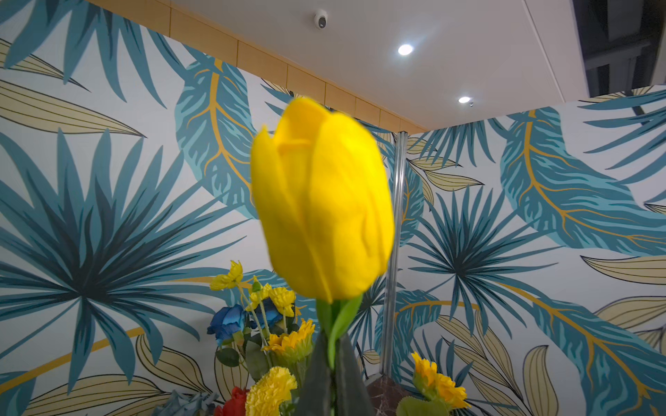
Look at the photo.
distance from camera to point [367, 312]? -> The depth is 0.940 m.
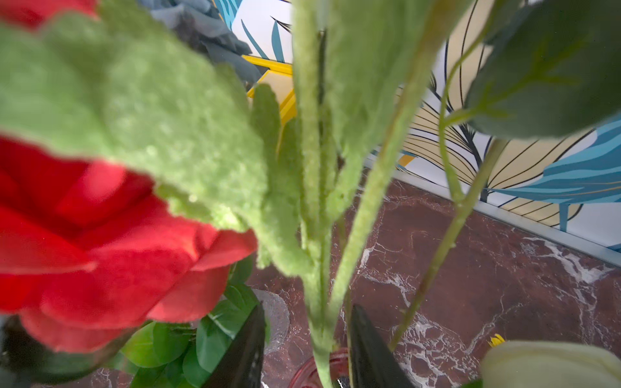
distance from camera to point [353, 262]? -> The depth is 0.081 m.
